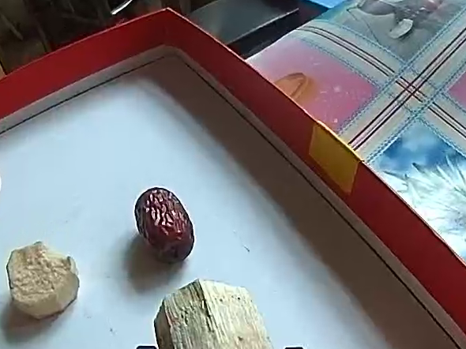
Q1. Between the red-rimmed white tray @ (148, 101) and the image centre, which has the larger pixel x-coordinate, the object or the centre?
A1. The centre.

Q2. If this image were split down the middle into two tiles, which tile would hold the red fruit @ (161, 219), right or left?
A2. Left.

